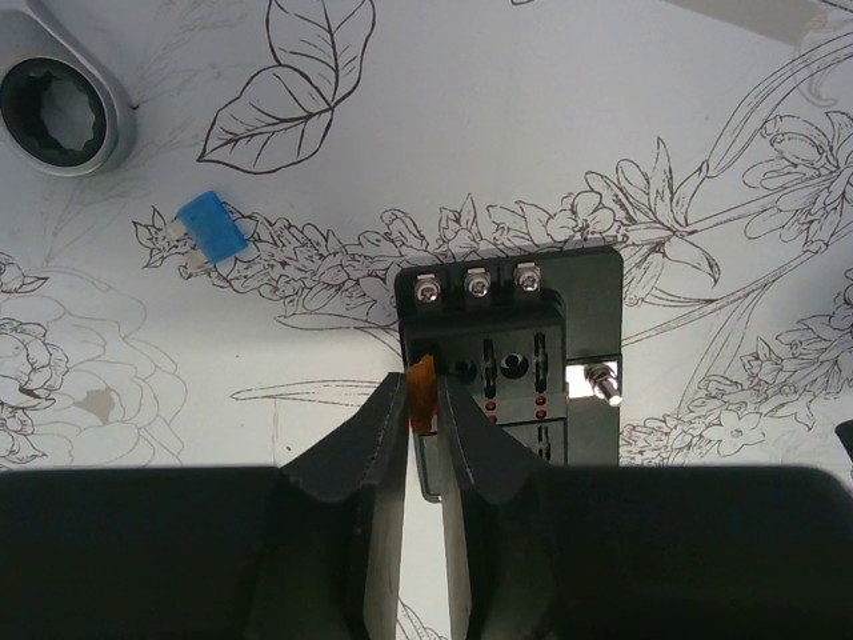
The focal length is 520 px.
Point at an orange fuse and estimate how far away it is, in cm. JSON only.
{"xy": [421, 380], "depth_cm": 14.5}
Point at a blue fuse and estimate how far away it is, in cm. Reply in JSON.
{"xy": [208, 223], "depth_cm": 15.3}
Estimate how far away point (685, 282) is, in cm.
16.7
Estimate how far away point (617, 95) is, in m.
0.15
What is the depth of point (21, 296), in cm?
16.1
